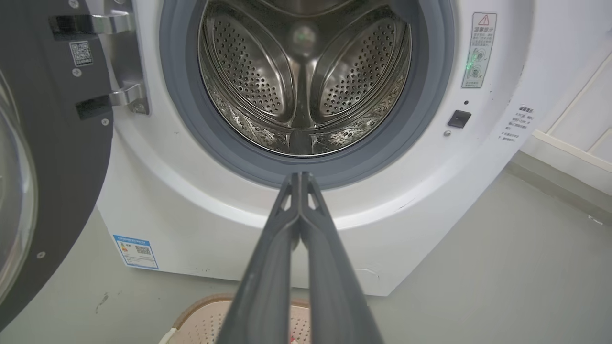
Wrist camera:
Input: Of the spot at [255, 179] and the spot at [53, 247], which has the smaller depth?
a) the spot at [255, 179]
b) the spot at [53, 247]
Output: b) the spot at [53, 247]
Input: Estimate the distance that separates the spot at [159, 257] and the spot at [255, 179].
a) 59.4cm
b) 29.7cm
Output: b) 29.7cm
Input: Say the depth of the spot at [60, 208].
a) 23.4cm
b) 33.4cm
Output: a) 23.4cm
